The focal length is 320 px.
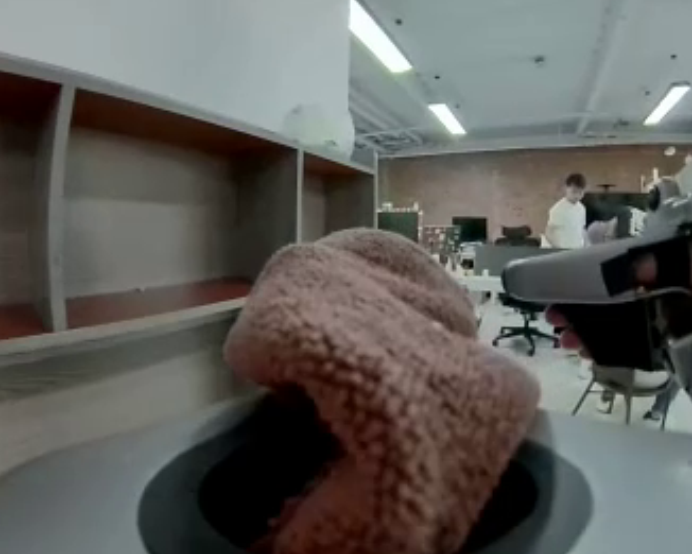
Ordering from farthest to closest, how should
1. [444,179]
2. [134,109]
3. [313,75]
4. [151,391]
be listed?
[444,179], [313,75], [151,391], [134,109]

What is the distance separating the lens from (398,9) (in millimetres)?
2007

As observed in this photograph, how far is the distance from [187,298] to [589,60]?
384.2 cm

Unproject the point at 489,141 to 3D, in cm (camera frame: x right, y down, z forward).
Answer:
(205.4, -189.4, 404.6)

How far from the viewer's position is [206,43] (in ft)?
1.361

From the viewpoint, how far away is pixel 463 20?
2.043 meters

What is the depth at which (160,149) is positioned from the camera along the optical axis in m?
0.390

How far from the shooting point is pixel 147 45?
1.106ft

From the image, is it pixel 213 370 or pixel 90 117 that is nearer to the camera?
pixel 90 117

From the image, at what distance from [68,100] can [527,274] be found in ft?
1.218

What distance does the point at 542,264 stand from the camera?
174 mm

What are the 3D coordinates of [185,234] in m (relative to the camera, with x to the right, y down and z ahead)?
(-0.239, -0.058, 0.446)

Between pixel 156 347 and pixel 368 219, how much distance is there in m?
0.469

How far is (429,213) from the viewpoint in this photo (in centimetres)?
463.9

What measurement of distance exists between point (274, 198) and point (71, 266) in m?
0.294

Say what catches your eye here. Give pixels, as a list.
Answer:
- brown fluffy cloth [381,385]

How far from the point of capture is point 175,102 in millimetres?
277

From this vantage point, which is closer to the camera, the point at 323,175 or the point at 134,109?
the point at 134,109
